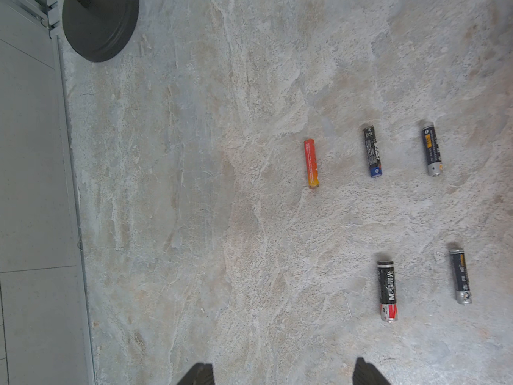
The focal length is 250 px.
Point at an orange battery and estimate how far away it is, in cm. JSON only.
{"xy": [311, 160], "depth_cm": 23.9}
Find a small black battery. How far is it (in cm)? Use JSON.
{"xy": [387, 274], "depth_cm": 21.4}
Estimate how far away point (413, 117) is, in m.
0.223
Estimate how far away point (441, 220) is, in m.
0.215
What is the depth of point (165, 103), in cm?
29.9
